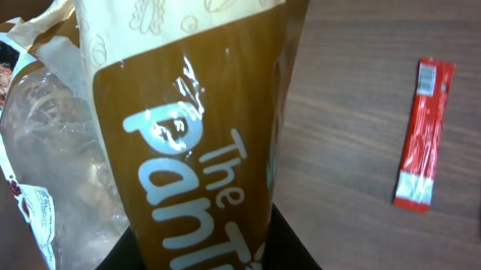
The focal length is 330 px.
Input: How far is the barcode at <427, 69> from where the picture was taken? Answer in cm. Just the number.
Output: 34.6
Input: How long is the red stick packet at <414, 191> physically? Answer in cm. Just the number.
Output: 15.7
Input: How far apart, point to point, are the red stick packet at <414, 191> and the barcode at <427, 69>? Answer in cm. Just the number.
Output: 12.8
